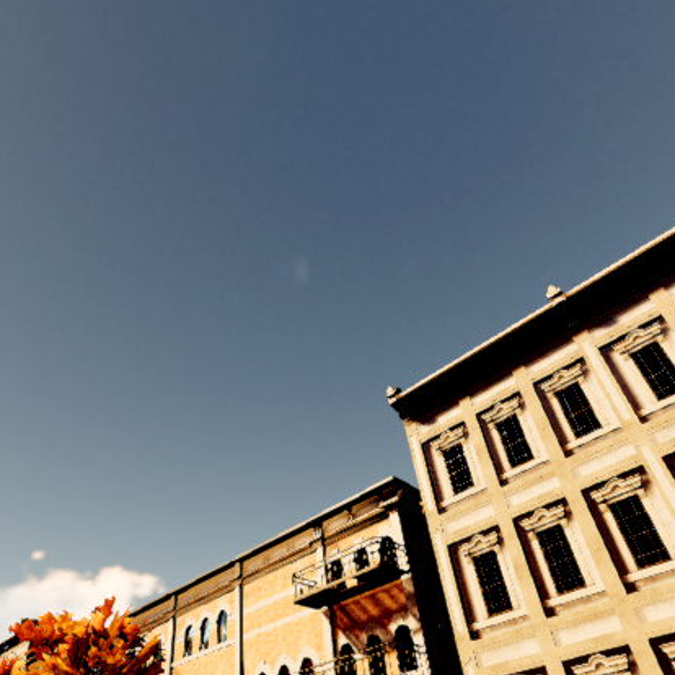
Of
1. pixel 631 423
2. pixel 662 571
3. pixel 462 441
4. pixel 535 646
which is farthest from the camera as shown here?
pixel 462 441

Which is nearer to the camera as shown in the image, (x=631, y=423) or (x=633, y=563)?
(x=633, y=563)

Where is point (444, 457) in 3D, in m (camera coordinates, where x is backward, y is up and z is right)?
(-13.72, -3.30, 2.87)

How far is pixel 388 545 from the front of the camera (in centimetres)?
1343

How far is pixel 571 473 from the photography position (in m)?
11.1

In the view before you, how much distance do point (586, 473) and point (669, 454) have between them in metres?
1.58

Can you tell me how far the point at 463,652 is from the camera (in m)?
10.5

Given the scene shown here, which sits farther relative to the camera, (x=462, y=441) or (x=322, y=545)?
(x=322, y=545)

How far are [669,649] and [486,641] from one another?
11.1 feet

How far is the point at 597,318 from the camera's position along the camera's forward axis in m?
12.7

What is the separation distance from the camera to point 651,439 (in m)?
10.5

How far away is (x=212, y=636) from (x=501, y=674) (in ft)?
37.8

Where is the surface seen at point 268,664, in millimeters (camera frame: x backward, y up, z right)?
(-15079, -10304, -2175)

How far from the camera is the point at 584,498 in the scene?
10.7 m

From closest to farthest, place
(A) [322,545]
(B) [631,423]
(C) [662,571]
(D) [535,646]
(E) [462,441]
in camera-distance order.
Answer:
(C) [662,571] → (D) [535,646] → (B) [631,423] → (E) [462,441] → (A) [322,545]

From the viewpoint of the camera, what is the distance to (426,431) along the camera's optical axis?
14.4m

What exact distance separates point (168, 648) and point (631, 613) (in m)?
16.6

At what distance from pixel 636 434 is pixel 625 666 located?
443 centimetres

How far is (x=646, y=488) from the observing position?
10.1 meters

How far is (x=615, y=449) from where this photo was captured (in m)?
10.8

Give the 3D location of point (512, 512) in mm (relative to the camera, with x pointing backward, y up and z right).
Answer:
(-11456, -4041, 3983)

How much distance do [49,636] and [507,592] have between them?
13.4 m

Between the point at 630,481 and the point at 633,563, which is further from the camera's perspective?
the point at 630,481
